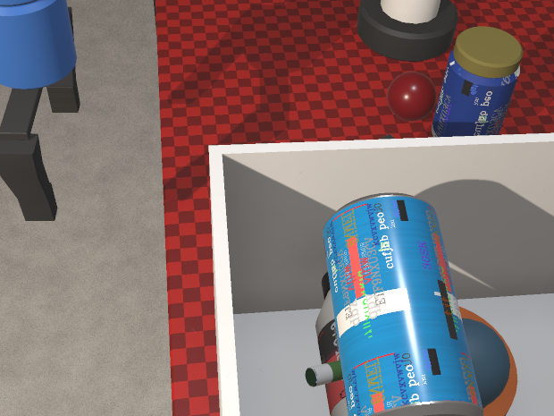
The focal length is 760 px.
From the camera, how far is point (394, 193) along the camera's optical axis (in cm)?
41.3

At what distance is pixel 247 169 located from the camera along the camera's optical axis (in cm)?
46.0

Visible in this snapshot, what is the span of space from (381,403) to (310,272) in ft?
0.636

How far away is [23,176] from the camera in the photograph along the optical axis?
1.527 ft

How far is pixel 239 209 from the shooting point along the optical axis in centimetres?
48.6

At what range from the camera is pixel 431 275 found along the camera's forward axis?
38.8 centimetres

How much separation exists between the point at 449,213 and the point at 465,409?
0.180 metres

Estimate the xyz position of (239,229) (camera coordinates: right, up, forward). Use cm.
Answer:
(-2.5, -1.4, 50.1)

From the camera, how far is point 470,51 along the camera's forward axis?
0.629 meters

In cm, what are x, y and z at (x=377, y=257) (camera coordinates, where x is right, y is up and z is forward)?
(5.2, -2.5, 39.2)

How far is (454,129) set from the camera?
0.676 metres

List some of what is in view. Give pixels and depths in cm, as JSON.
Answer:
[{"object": "ball", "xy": [411, 96], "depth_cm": 69.6}, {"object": "jar", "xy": [477, 83], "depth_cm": 63.3}, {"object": "can", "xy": [398, 324], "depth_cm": 37.1}]

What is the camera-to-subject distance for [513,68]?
2.059ft
